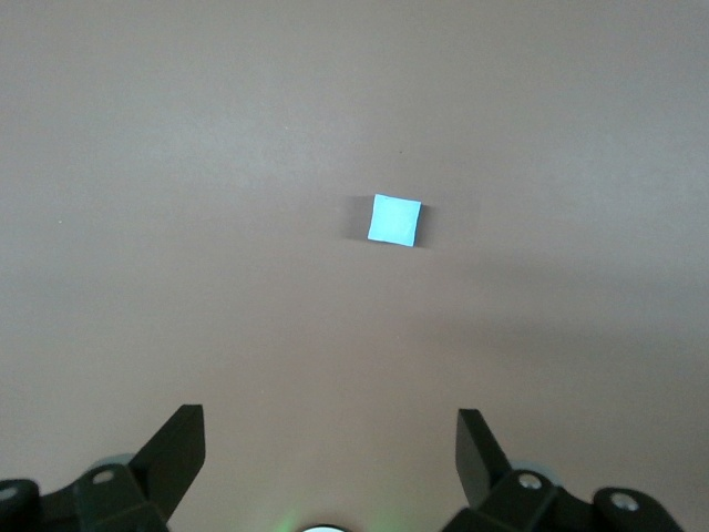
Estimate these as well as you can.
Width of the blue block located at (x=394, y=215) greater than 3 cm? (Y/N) Y
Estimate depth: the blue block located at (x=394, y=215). 22.2 in
